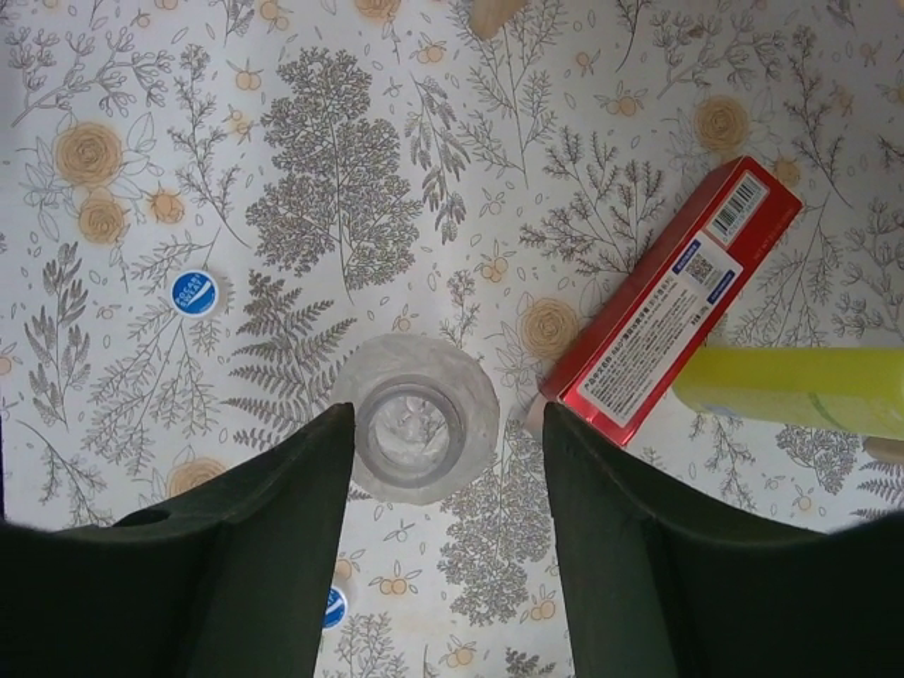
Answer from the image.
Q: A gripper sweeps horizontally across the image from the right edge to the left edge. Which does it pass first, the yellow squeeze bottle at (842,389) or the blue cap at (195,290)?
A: the yellow squeeze bottle
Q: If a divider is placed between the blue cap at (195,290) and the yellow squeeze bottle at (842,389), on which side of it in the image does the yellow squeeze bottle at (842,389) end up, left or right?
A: right
